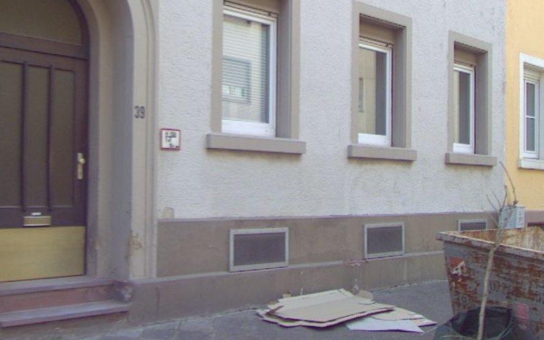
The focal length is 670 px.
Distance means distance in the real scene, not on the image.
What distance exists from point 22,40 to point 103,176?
1.41 meters

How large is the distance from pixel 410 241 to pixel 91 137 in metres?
4.84

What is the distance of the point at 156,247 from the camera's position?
245 inches

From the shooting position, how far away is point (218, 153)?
6870 mm

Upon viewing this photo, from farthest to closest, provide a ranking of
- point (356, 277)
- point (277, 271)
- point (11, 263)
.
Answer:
point (356, 277), point (277, 271), point (11, 263)

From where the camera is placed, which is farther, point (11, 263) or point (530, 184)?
point (530, 184)

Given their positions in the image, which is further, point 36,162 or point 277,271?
point 277,271

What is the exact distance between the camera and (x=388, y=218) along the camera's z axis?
8939 millimetres

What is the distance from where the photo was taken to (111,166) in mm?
6332

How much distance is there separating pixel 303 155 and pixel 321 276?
138 cm

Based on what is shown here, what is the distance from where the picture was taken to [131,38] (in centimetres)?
618

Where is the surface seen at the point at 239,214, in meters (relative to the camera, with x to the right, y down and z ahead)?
(-0.35, 0.46, 7.00)

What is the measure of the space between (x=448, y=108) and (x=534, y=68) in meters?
3.31

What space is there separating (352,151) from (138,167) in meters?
3.20

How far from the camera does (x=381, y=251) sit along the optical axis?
8.73 m

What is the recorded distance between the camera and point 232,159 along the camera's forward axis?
23.0 feet

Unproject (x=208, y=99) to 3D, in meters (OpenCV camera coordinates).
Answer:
(-0.65, -0.69, 6.78)

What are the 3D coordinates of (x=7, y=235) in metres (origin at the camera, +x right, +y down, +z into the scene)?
(-2.36, 0.56, 5.77)

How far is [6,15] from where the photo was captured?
5763 millimetres

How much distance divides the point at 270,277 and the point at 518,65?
22.0ft

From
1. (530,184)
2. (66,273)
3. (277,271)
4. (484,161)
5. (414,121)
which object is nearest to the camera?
(66,273)

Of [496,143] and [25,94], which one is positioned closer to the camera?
[25,94]

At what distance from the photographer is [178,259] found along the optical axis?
6.38m
